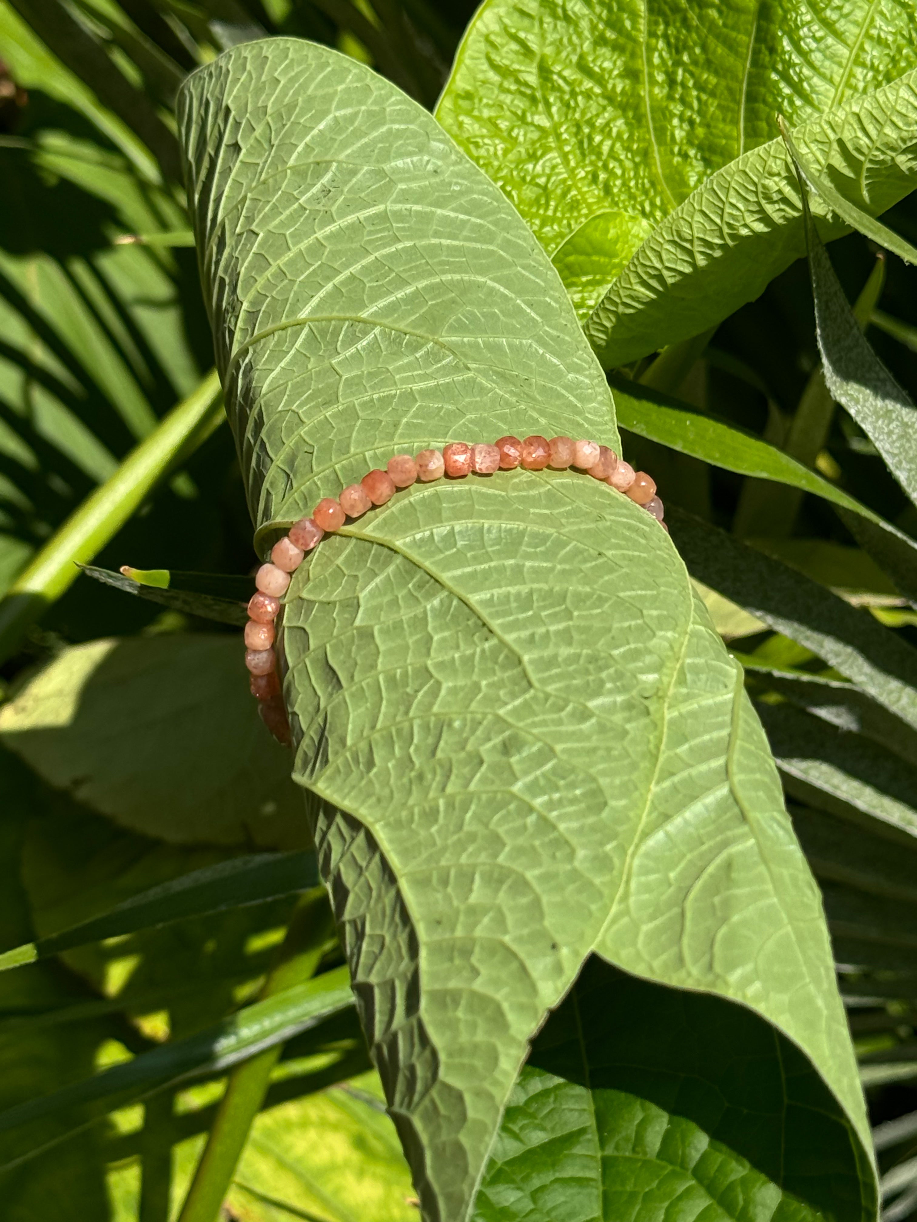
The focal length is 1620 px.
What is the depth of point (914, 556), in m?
0.295
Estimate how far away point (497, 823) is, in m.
0.191
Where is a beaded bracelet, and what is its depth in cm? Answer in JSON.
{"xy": [384, 491], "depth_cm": 22.7}
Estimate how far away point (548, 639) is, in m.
0.203
